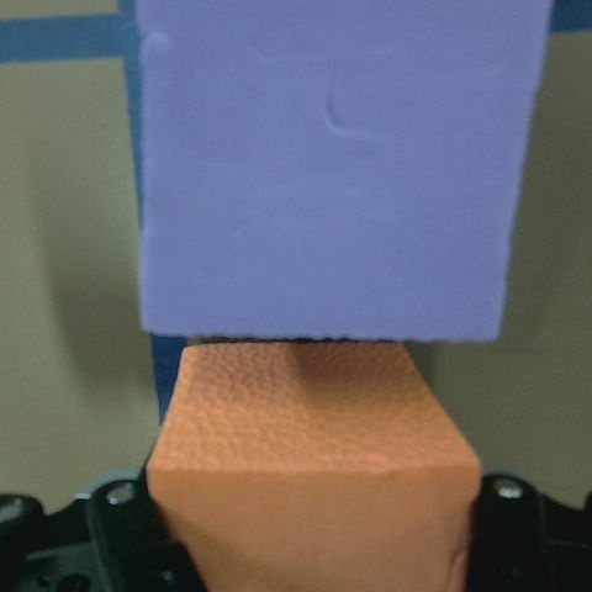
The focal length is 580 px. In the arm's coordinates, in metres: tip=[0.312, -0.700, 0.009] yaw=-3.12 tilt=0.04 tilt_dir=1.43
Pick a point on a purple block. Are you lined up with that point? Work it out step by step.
Purple block: pixel (336, 142)
Spot straight below the gripper: (298, 434)
Offset right in the image ≈ 0.004 m
Offset up in the image ≈ 0.077 m
Image right, in the arm's axes = (cos(yaw), sin(yaw)) = (cos(-3.12), sin(-3.12)) = (-1.000, -0.022)
Image up, in the arm's axes = (-sin(yaw), cos(yaw)) = (0.022, -1.000)
Move = offset right × image right + offset up × image up = 0.004 × (-1.000, -0.022) + 0.077 × (0.022, -1.000) = (-0.002, -0.077) m
Target = tip + move = (0.312, -0.700) + (-0.002, -0.077) = (0.310, -0.777) m
Length of the move = √((-0.002)² + (-0.077)²) = 0.077 m
Lined up (within 0.02 m)? 0.077 ≥ 0.02, so no
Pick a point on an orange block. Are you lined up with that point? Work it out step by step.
Orange block: pixel (311, 469)
Spot straight below the gripper: (298, 434)
Offset right in the image ≈ 0.000 m
Offset up in the image ≈ 0.024 m (as if seen from straight overhead; perspective puts the point's pixel below the landing spot)
Image right, in the arm's axes = (cos(yaw), sin(yaw)) = (cos(-3.12), sin(-3.12)) = (-1.000, -0.022)
Image up, in the arm's axes = (-sin(yaw), cos(yaw)) = (0.022, -1.000)
Move = offset right × image right + offset up × image up = 0.000 × (-1.000, -0.022) + 0.024 × (0.022, -1.000) = (0.001, -0.024) m
Target = tip + move = (0.312, -0.700) + (0.001, -0.024) = (0.313, -0.724) m
Length of the move = √(0.001² + (-0.024)²) = 0.024 m
Lined up (within 0.02 m)? 0.024 ≥ 0.02, so no
